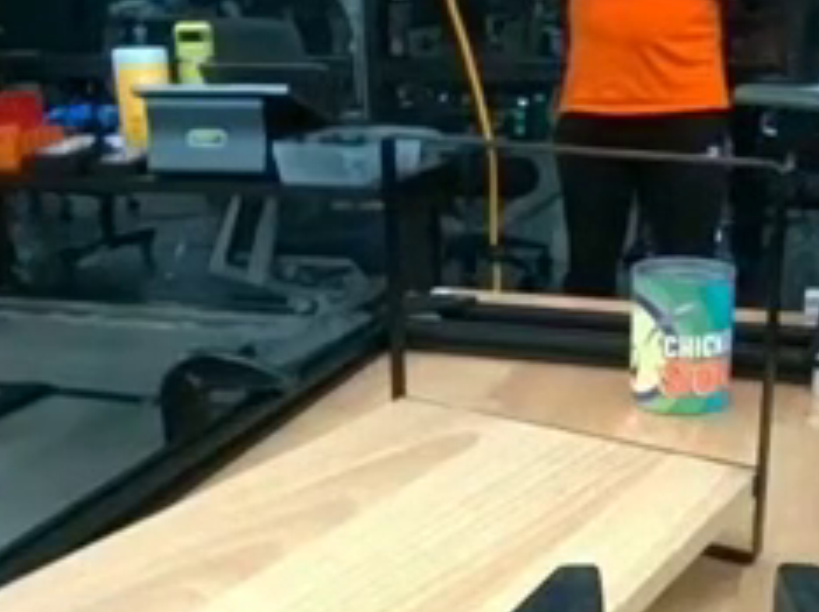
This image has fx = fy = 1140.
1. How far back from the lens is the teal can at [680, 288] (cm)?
about 66.4 cm
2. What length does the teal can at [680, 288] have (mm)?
about 94 mm
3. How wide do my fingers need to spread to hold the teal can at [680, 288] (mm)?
about 59 mm
